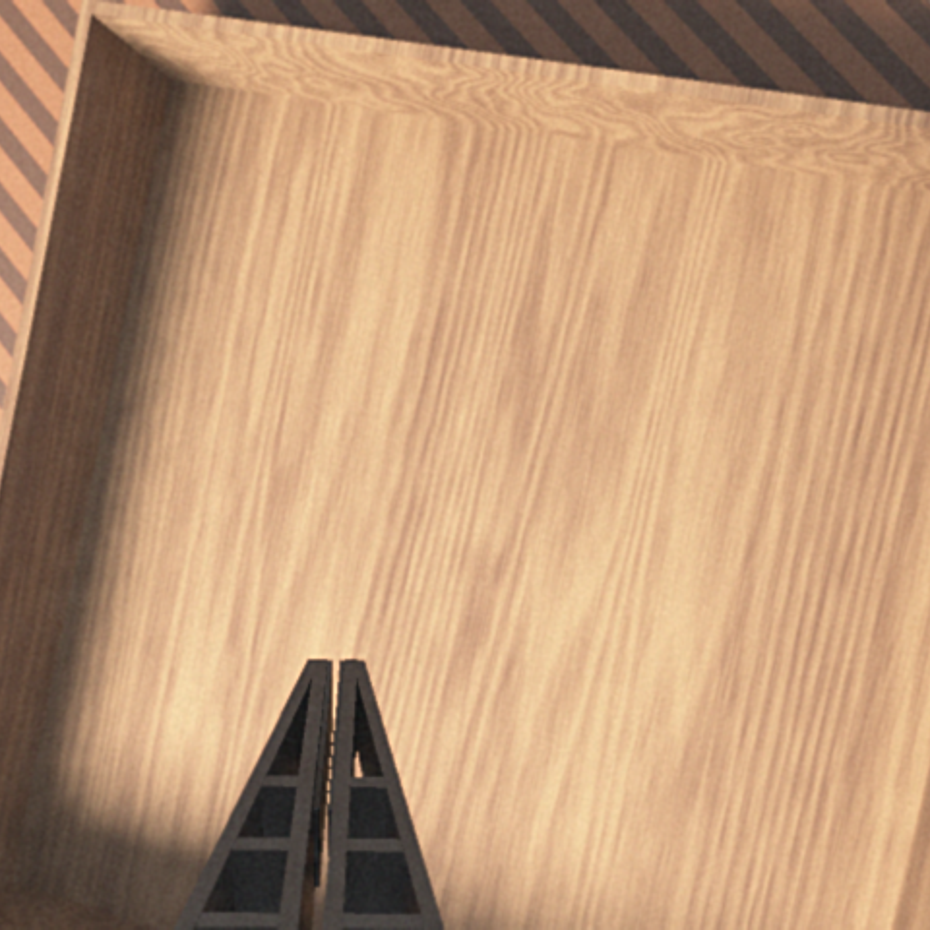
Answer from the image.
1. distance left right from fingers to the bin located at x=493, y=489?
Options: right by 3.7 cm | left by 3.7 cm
right by 3.7 cm
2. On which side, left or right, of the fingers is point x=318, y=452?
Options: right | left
left
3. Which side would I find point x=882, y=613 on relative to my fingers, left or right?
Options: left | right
right
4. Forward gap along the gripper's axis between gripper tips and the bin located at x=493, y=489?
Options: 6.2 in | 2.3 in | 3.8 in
6.2 in
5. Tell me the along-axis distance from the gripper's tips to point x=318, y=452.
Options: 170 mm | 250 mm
170 mm
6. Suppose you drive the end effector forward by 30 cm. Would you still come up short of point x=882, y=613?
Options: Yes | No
No
